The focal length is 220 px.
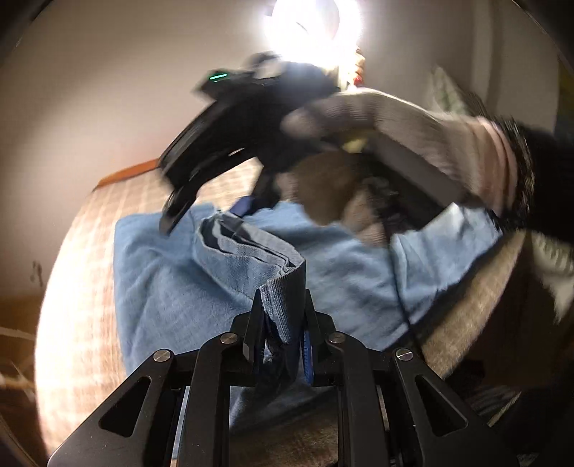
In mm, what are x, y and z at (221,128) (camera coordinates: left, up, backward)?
(36, 62, -113)

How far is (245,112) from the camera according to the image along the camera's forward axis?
0.365 ft

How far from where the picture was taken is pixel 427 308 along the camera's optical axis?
0.623ft

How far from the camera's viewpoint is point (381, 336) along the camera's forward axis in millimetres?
177

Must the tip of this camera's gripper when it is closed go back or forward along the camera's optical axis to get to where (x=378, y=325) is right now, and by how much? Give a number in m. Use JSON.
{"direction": "forward", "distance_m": 0.053}

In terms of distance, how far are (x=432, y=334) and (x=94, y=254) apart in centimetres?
43.0

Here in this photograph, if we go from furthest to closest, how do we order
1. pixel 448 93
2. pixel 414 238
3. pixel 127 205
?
pixel 448 93 > pixel 127 205 > pixel 414 238

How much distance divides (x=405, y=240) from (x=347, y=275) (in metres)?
0.111

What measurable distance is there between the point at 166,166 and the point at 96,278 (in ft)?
0.669

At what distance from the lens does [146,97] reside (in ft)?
1.204

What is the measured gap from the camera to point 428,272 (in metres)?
0.224

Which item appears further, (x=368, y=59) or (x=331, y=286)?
(x=368, y=59)

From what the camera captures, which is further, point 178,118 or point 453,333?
point 178,118

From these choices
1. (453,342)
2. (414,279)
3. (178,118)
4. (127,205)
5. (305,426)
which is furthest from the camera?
(178,118)

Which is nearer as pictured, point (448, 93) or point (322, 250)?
point (322, 250)

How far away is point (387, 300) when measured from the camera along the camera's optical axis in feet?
0.659

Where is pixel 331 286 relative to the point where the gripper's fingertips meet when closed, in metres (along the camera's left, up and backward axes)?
(-0.047, -0.014, -0.080)

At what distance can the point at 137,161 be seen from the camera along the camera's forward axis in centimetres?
45.6

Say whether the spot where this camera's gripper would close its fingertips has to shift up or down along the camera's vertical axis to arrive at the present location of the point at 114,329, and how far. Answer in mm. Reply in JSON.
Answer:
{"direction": "down", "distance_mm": 58}

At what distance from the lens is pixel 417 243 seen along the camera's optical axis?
262 mm

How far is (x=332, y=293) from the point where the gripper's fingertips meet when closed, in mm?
91

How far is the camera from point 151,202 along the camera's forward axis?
1.067ft

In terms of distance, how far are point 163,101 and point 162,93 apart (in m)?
0.022

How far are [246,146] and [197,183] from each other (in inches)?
1.69

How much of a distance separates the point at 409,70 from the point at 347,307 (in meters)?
0.912

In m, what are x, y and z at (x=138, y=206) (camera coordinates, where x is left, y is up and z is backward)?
(0.249, 0.051, -0.318)

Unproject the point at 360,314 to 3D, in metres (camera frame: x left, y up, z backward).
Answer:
(-0.072, -0.074, -0.192)
